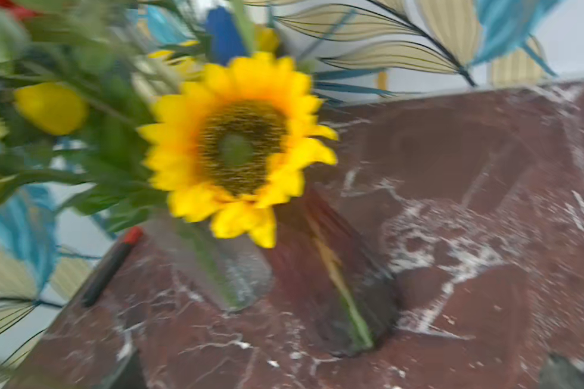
Question: If a crop box centered on the sunflower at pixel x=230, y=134 were slid until it was centered on the ribbed reddish vase, would it slide right or left?
A) right B) left
Answer: A)

Question: Which is safer from a crop that removes the top part of the photo, the sunflower or the ribbed reddish vase?
A) the ribbed reddish vase B) the sunflower
Answer: A)

Question: Which side of the frame, left or right, would you cut away to lose the ribbed reddish vase while keeping the sunflower?
A) left B) right
Answer: B)

